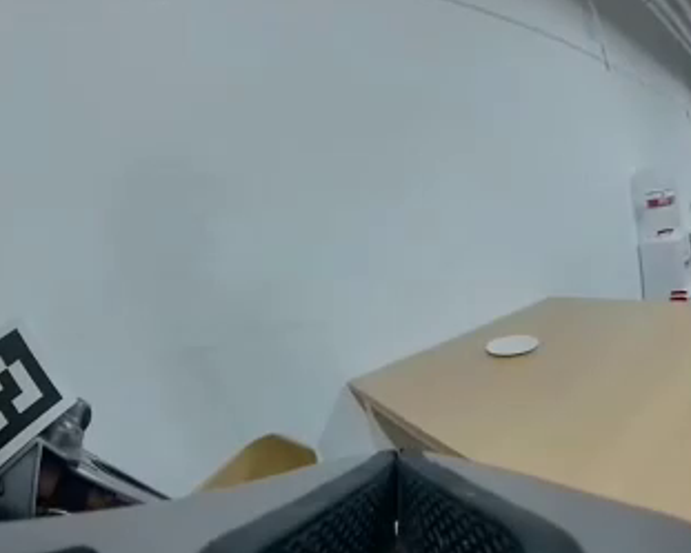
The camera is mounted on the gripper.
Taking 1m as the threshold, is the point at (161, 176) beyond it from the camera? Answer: no
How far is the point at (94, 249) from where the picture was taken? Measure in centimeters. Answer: 74.6cm or so.
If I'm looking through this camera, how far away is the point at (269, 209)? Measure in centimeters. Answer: It's about 89.7cm away.
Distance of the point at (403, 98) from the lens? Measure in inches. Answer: Roughly 41.2in from the viewpoint.
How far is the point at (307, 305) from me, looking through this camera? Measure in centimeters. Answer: Depth: 92.8cm.
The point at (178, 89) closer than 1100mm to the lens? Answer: yes
